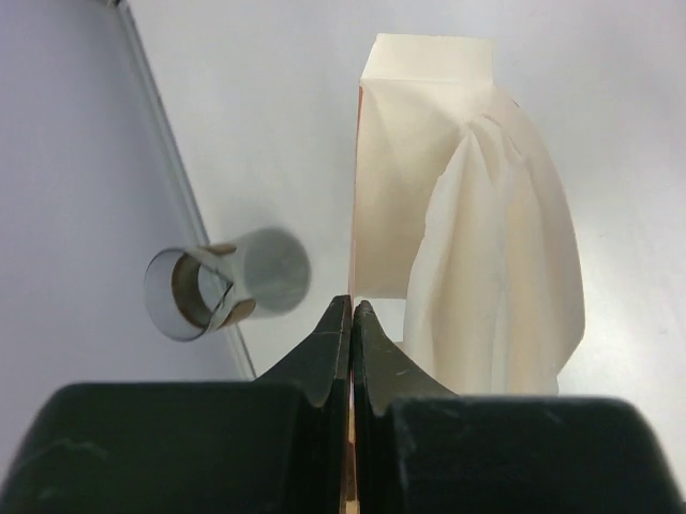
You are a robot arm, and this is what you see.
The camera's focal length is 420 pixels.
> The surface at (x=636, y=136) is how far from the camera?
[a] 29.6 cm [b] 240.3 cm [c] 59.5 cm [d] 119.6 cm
[a] 29.6 cm
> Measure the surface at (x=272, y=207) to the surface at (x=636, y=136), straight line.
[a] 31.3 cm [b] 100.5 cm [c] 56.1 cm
[a] 31.3 cm
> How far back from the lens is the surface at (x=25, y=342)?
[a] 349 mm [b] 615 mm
[a] 349 mm
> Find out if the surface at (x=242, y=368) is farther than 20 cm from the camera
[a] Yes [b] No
[a] Yes
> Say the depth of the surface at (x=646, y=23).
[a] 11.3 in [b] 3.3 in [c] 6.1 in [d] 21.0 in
[a] 11.3 in
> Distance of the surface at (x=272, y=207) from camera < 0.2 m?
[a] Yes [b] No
[b] No
